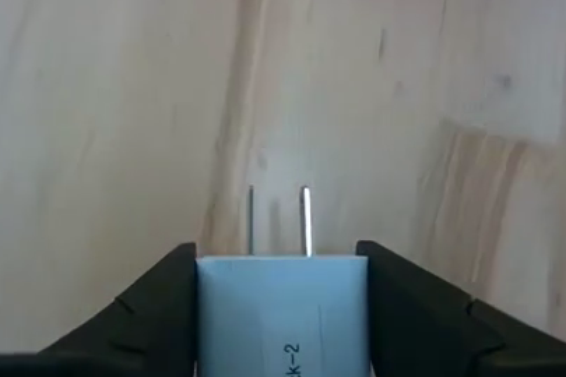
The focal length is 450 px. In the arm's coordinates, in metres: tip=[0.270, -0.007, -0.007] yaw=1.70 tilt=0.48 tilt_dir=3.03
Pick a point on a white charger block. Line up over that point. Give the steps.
White charger block: pixel (278, 330)
Going straight down, the gripper lands at: (283, 259)
Gap right in the picture ≈ -0.005 m
Gap up in the picture ≈ -0.013 m
Picture right, in the arm's axes = (cos(yaw), sin(yaw)) = (cos(1.70), sin(1.70)) = (-0.129, 0.992)
Picture up, in the arm's axes = (-sin(yaw), cos(yaw)) = (-0.992, -0.129)
Move = gap right × picture right + gap up × picture up = -0.005 × (-0.129, 0.992) + (-0.013) × (-0.992, -0.129) = (0.014, -0.003) m
New position = tip + move = (0.270, -0.007) + (0.014, -0.003) = (0.284, -0.010) m
Length of the move = √(0.014² + (-0.003)²) = 0.014 m
Already lined up (within 0.02 m)? 0.014 < 0.02, so yes
